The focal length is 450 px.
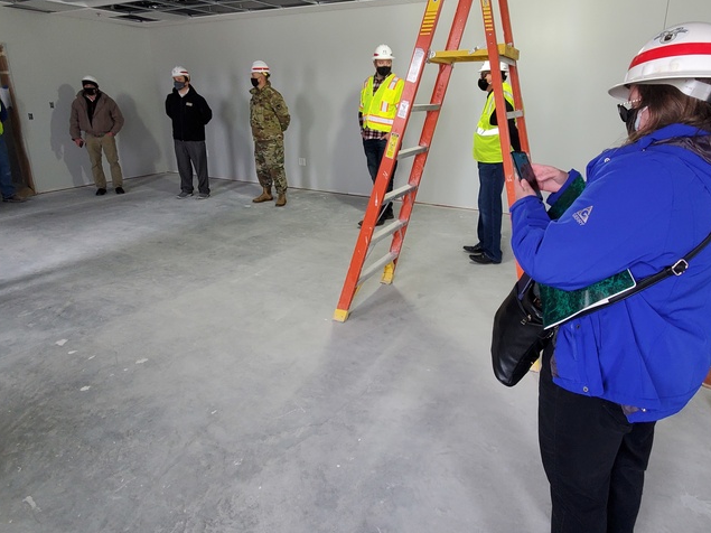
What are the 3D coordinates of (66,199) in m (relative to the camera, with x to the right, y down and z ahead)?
(-3.76, -0.92, 6.16)

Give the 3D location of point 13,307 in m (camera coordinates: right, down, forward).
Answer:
(-2.26, 0.25, 3.23)

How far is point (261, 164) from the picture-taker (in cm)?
568

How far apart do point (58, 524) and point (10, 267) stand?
9.95 feet

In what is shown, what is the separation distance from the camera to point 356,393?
222 centimetres

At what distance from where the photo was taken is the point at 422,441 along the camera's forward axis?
192 cm

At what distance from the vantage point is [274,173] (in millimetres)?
5587

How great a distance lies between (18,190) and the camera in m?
6.40

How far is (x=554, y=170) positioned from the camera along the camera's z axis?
44.4 inches

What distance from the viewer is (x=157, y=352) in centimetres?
264

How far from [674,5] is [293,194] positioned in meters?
4.77

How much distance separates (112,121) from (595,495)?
679 cm

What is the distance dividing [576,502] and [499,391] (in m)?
1.09

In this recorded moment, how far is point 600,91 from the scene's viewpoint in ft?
13.8

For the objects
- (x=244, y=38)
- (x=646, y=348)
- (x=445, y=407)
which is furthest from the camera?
(x=244, y=38)

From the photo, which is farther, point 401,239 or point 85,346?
point 401,239

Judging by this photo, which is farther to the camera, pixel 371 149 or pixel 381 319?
pixel 371 149

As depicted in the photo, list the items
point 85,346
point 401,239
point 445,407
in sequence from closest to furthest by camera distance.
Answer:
1. point 445,407
2. point 85,346
3. point 401,239

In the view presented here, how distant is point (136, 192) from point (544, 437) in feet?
21.8

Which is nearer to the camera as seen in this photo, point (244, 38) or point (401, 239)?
point (401, 239)

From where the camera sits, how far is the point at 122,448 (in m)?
1.98

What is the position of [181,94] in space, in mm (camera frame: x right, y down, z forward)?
(-2180, -2225, 5726)

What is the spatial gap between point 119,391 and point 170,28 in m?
6.56
